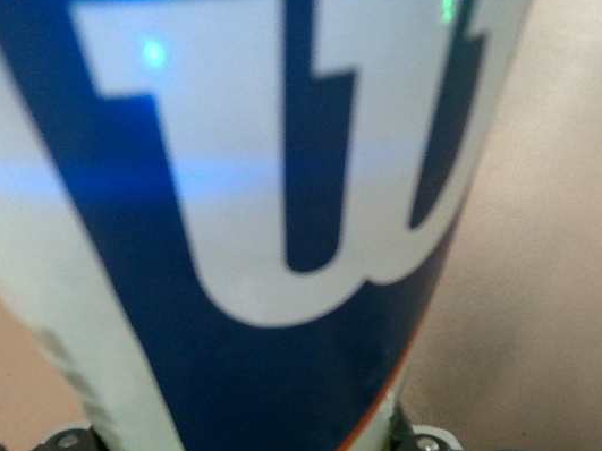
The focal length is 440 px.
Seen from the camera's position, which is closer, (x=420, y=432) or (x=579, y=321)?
(x=420, y=432)

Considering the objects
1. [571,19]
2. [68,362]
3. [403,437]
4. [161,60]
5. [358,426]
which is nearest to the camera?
[161,60]

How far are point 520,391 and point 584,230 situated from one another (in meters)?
0.139

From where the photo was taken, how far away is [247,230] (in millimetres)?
54

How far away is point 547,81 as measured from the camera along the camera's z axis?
0.457 metres

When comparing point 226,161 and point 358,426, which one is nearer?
point 226,161

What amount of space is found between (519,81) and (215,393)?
1.597 ft

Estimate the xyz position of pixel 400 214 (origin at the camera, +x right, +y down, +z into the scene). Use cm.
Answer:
(1.4, -0.2, 6.4)

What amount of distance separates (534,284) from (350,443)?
0.667 ft

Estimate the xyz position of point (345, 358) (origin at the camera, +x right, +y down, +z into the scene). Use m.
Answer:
(0.007, 0.022, 0.073)

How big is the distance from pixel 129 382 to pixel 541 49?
23.34 inches

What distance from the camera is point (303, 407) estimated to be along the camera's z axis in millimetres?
76

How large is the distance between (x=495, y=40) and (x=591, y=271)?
10.02 inches

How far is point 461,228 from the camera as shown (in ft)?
0.954

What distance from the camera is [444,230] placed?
79 mm

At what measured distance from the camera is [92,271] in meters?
0.055

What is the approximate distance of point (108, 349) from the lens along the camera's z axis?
0.064 meters

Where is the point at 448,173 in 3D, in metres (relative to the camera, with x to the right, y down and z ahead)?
(0.023, -0.008, 0.068)

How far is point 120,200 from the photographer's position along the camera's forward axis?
0.050 m

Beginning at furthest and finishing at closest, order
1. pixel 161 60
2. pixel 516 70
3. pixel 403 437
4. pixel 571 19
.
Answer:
pixel 571 19 → pixel 516 70 → pixel 403 437 → pixel 161 60

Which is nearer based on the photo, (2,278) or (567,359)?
(2,278)

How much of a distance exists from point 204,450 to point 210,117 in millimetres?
63

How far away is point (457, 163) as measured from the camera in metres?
0.071
